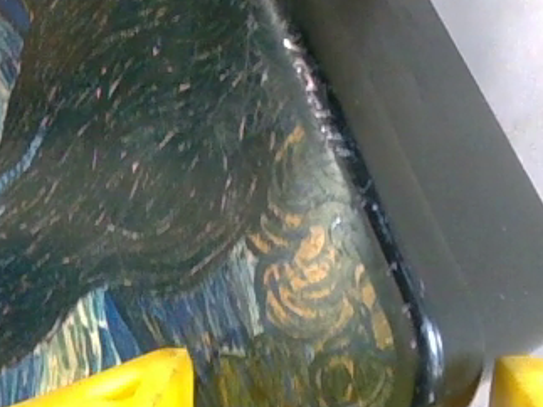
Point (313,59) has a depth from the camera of 89 mm.
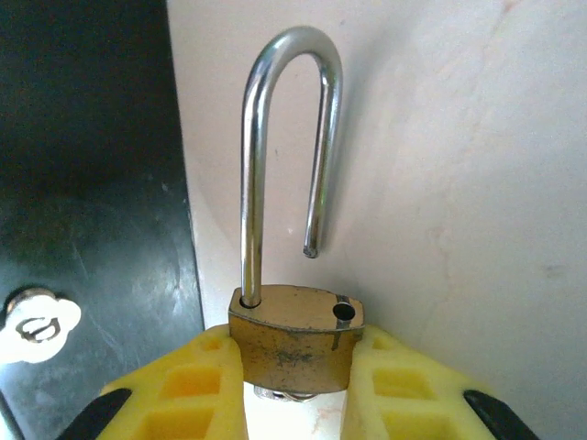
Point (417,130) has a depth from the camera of 68 mm.
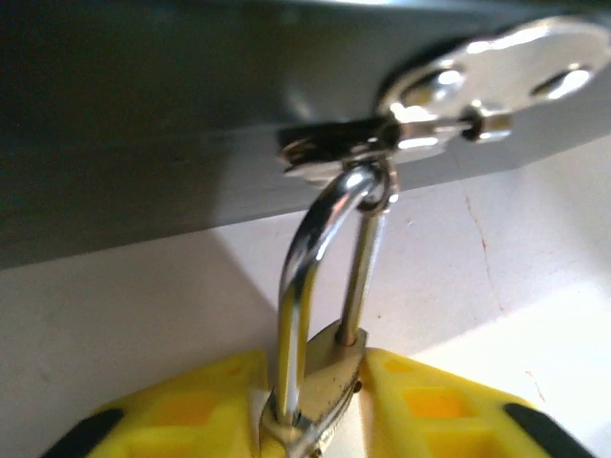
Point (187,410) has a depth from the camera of 72 mm.
